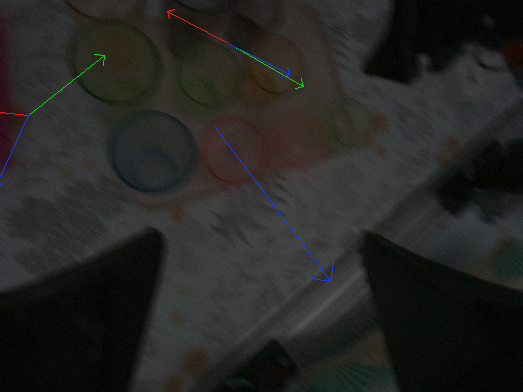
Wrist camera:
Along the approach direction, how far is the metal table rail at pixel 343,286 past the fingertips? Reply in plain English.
Around 15.1 centimeters to go.
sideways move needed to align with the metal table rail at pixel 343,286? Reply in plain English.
14.0 centimeters to the right.
